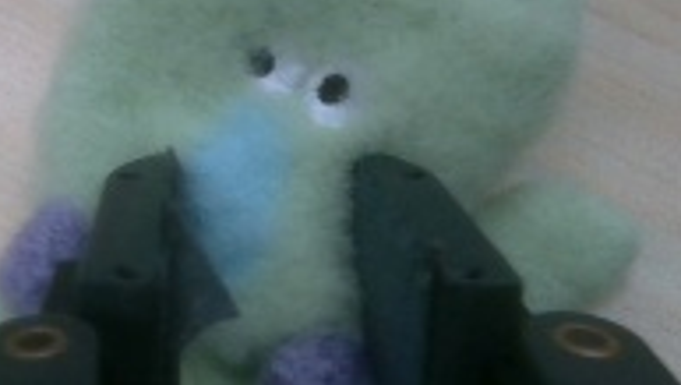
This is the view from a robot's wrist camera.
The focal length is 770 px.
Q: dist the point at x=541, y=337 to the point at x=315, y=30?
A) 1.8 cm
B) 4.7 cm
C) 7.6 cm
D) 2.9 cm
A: B
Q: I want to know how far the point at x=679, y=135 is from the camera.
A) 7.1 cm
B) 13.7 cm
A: B
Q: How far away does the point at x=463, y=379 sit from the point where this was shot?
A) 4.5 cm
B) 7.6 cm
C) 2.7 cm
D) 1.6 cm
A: B
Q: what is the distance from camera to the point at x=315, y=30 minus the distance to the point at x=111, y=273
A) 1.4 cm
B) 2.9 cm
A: B
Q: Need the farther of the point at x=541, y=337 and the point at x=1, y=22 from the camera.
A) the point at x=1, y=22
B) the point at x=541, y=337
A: A
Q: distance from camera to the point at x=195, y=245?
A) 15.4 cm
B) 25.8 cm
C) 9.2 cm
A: C
